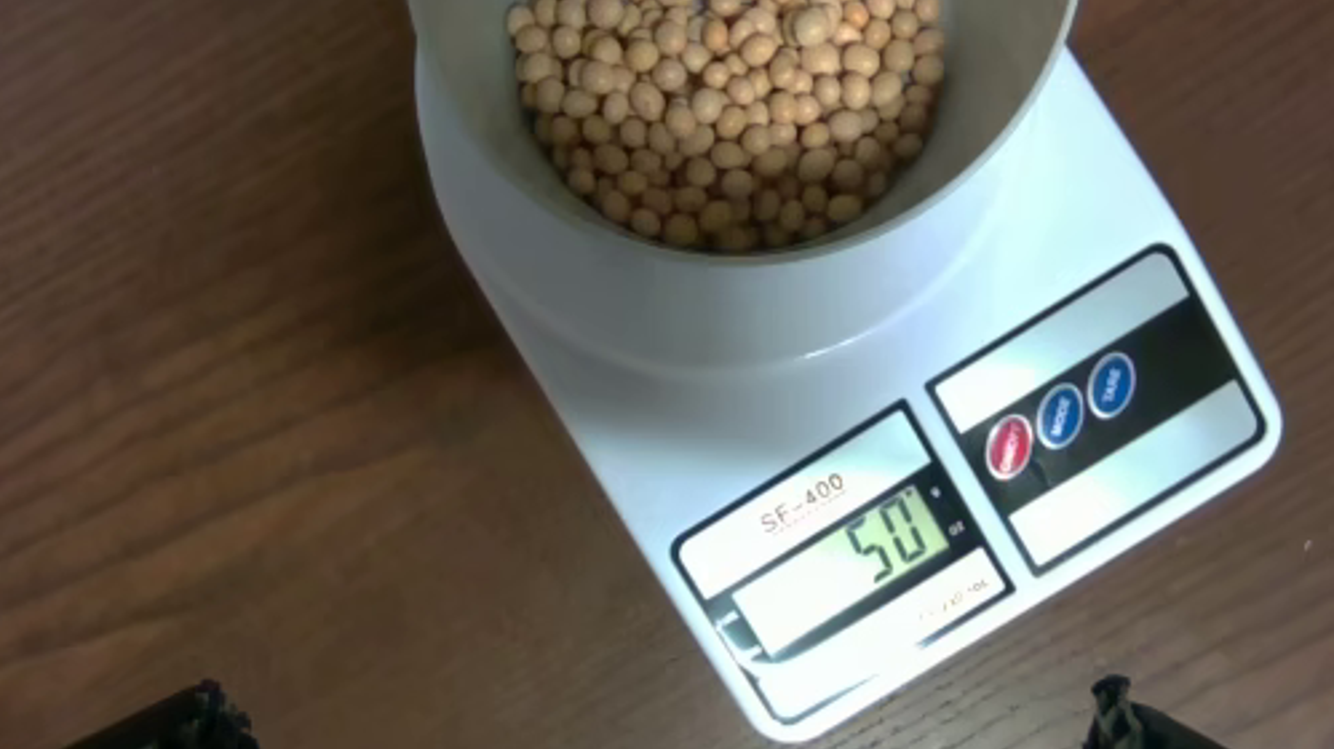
**Which half of the photo would you search to find the display, left or right?**
right

**With col = int(2 * x / width), which index would the scale at pixel (883, 482) get, column 1 or column 0?**
column 1

